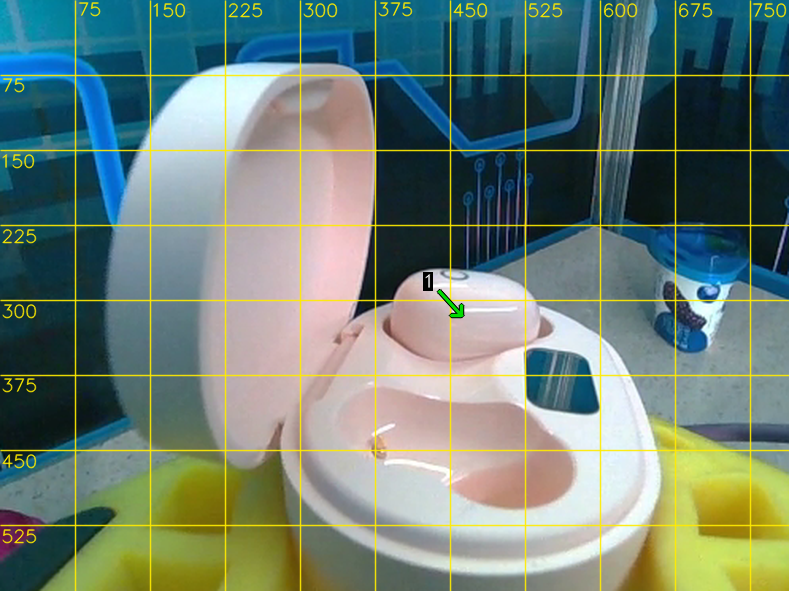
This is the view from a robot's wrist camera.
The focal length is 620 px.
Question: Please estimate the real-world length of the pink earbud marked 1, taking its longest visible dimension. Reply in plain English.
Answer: Probably 21mm.

